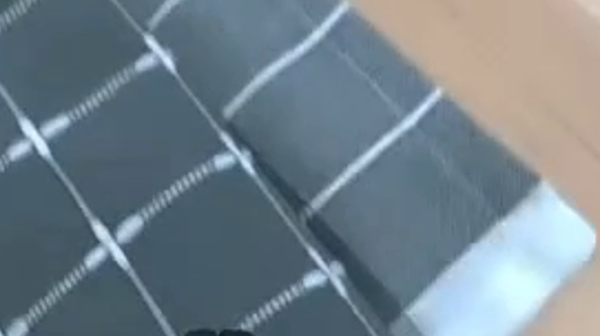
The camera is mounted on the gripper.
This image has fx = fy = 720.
**Question:** Less than 40 centimeters from the camera: is that where the spot at (366, 85) is? Yes or no?
**Answer:** yes

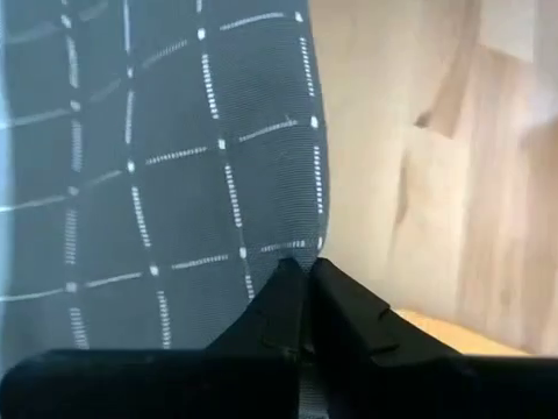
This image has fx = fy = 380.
**Question:** Less than 10 centimeters from the camera: is that where the spot at (420, 85) is? Yes or no?
**Answer:** no

